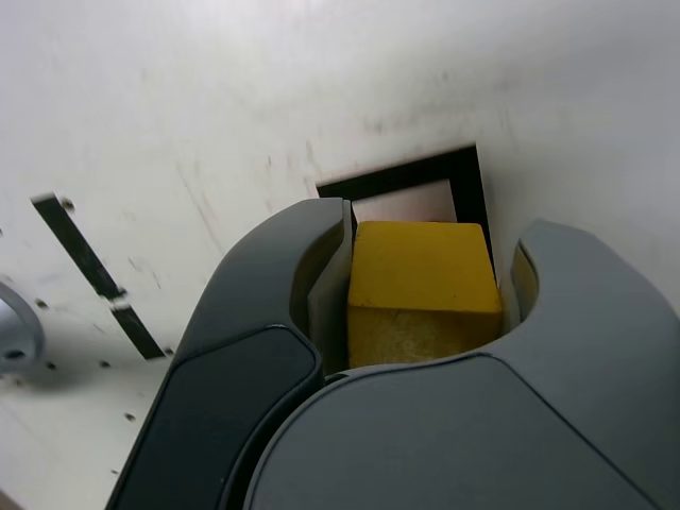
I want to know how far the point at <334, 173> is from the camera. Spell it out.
twenty-five centimetres
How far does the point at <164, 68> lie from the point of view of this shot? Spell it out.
twenty-three centimetres
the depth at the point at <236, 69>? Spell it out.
twenty-two centimetres
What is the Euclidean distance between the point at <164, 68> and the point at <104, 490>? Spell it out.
forty-six centimetres
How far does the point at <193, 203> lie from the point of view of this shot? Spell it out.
twenty-six centimetres
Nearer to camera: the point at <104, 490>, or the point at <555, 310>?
the point at <555, 310>
